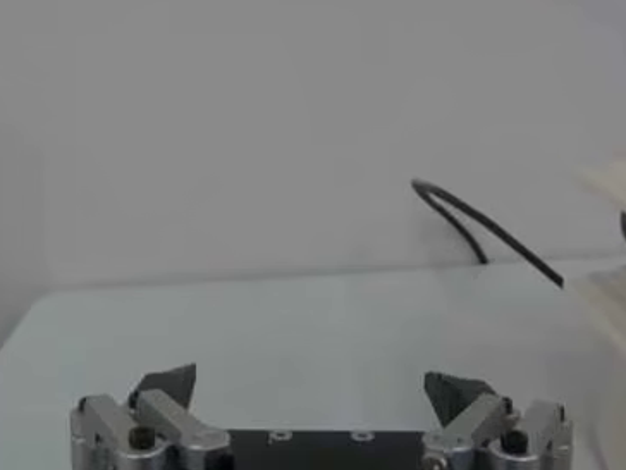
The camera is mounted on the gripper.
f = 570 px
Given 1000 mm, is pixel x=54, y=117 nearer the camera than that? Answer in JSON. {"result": true}
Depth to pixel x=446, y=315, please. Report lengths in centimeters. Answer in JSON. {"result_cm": 50.0}
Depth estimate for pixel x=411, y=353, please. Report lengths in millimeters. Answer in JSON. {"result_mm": 448}
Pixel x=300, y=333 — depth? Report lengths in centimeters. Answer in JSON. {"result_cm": 47.4}
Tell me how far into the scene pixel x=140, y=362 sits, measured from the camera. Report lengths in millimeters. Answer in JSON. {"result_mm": 434}
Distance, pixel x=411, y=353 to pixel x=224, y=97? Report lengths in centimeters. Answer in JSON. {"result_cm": 26.8}
